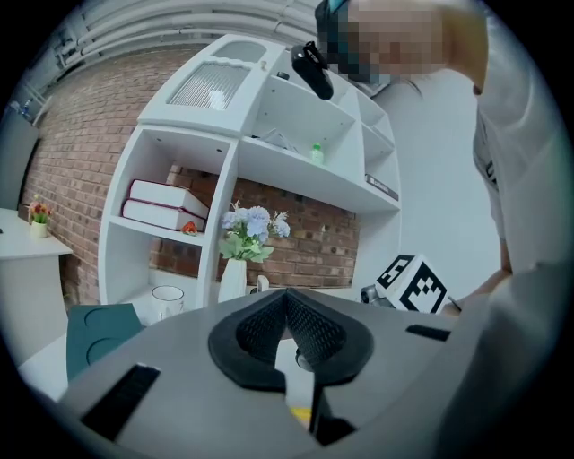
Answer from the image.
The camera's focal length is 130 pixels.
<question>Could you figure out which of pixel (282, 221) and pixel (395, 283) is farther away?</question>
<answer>Pixel (282, 221)</answer>
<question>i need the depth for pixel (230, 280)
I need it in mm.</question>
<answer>Approximately 317 millimeters</answer>
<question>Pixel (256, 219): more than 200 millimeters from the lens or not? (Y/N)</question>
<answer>Y</answer>
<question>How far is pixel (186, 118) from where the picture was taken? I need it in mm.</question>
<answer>Approximately 228 millimeters</answer>
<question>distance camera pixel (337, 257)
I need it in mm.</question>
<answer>Approximately 737 millimeters</answer>
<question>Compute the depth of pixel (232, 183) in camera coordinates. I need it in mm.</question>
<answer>Approximately 412 millimeters</answer>
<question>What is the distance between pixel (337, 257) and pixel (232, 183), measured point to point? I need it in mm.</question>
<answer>Approximately 660 millimeters</answer>
